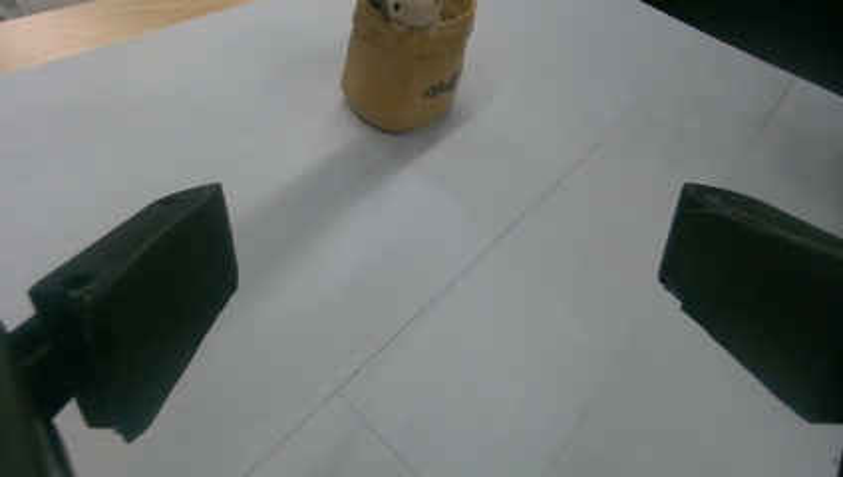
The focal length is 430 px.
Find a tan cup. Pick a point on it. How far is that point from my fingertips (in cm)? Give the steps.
Where the fingertips would meet: at (440, 219), depth ≈ 10.8 cm
Tan cup: at (402, 74), depth ≈ 26.5 cm
Ahead = object depth - fingertip depth = 26.5 - 10.8 = 15.7 cm
Right of the fingertips ≈ -1.6 cm
Down from the fingertips ≈ -9.6 cm
Distance = sqrt(ahead^2 + right^2 + down^2) = sqrt(15.7^2 + (-1.6)^2 + (-9.6)^2) = 18.5 cm
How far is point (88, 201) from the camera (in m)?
0.23
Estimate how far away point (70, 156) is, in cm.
24.7
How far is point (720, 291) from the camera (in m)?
0.07
